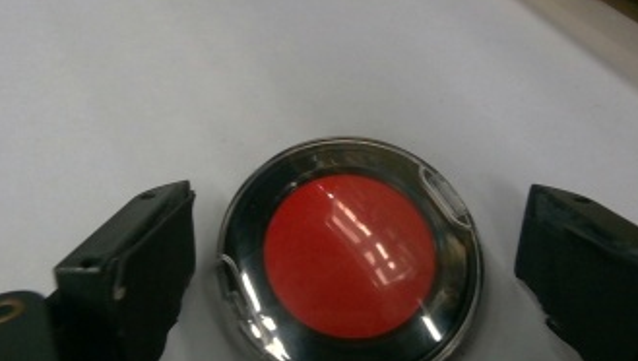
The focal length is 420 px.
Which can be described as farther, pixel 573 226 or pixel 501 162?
pixel 501 162

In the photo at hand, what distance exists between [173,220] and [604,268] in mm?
74

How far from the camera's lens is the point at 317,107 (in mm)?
128

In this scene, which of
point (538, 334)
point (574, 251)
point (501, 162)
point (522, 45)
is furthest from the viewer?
point (522, 45)

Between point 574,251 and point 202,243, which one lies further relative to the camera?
point 202,243

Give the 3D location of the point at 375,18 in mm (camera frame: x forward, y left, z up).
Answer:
(149, -20, 57)

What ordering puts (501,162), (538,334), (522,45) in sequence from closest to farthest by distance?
1. (538,334)
2. (501,162)
3. (522,45)

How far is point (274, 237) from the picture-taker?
0.10 meters

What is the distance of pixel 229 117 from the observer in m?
0.13

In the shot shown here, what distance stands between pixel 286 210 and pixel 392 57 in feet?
0.23

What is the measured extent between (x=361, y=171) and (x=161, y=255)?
53mm

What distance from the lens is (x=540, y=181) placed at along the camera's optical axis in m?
0.12

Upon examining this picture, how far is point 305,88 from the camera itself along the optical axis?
132 mm

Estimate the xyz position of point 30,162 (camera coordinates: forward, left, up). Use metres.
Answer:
(0.116, 0.081, 0.005)

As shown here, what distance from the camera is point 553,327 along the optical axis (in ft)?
0.32

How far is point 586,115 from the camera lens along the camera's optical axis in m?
0.13

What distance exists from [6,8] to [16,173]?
0.240 ft

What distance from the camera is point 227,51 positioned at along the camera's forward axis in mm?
139

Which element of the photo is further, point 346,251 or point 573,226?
point 346,251

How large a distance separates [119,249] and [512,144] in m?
0.11

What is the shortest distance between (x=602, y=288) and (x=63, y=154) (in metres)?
0.13

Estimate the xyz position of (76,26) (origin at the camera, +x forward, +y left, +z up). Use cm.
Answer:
(14.4, 8.4, 5.3)

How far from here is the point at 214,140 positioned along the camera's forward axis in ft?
0.40
